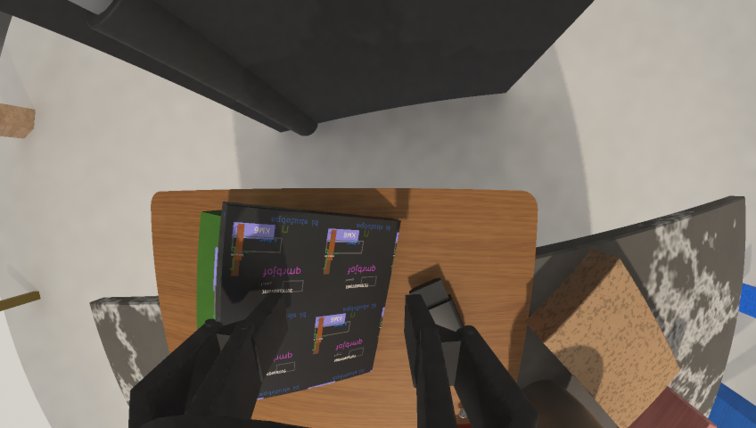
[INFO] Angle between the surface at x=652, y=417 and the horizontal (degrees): 90 degrees
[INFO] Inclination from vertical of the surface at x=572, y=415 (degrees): 3 degrees
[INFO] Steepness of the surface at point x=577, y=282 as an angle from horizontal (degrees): 90 degrees
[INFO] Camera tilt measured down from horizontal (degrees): 84 degrees
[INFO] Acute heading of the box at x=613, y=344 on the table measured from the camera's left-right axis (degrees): 45 degrees
